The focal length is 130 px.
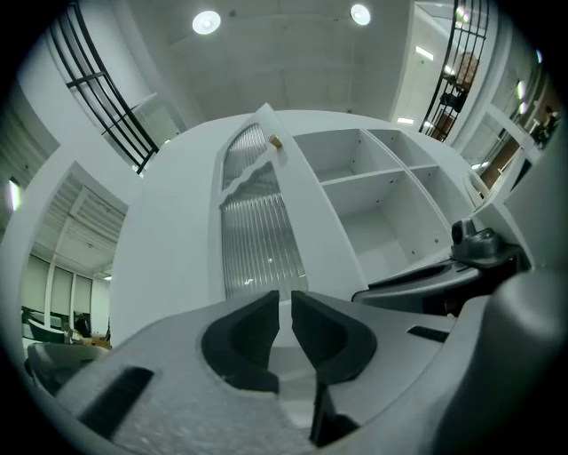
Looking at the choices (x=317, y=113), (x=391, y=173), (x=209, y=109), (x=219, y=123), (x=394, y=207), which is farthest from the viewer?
(x=209, y=109)

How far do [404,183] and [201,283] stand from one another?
3.050 ft

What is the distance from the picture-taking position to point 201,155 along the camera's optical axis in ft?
3.364

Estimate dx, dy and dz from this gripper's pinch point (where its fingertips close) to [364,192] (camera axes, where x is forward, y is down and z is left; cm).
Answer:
(34.2, -17.8, -29.1)

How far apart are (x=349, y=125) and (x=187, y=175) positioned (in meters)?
1.504

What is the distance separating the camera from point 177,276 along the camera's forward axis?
1.766 ft

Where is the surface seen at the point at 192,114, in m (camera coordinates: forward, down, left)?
(2.284, -2.692, 2.222)

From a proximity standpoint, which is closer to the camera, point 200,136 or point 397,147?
point 397,147

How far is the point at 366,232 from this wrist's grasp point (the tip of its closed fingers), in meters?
0.549

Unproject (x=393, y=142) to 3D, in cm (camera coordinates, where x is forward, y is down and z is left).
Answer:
(58.3, -48.9, -64.2)

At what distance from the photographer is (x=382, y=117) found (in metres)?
2.781

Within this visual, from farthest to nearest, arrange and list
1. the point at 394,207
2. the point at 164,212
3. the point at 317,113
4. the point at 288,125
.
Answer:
the point at 317,113, the point at 288,125, the point at 164,212, the point at 394,207

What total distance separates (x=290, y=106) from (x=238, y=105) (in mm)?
1450

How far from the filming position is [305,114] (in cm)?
125.2

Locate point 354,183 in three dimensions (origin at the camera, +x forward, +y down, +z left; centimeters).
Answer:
(39.3, -13.6, -22.6)

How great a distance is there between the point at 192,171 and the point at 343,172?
1.119m

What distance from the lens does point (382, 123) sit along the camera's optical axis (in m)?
1.096

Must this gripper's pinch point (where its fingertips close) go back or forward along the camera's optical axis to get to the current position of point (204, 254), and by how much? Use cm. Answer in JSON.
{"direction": "forward", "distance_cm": 46.4}

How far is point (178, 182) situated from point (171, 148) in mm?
1086

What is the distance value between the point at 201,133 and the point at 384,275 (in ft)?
7.241

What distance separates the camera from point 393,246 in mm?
486

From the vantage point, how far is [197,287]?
508mm

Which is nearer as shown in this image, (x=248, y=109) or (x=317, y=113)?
(x=317, y=113)

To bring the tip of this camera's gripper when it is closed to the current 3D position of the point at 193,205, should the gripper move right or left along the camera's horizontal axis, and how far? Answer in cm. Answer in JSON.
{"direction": "left", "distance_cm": 56.3}

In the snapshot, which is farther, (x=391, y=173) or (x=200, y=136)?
(x=200, y=136)

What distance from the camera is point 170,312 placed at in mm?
460

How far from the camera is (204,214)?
0.684 meters
